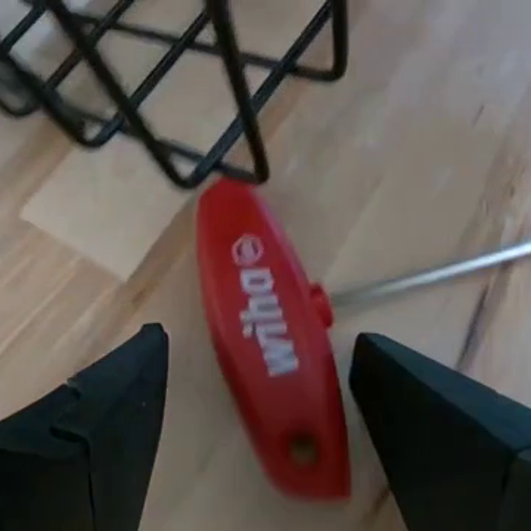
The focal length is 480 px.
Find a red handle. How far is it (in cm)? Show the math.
Position in the image: (269, 316)
Edge pixels: (235, 182), (314, 495)
Apparent size = sqrt((314 - 235)^2 + (495 - 182)^2) = 323 px
Real size: about 6.4 cm
Distance from the camera = focal length * real size / apparent size = 480 * 6.4 / 323 = 9.5 cm
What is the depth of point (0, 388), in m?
0.110
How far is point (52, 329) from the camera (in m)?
0.113
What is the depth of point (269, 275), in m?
0.094
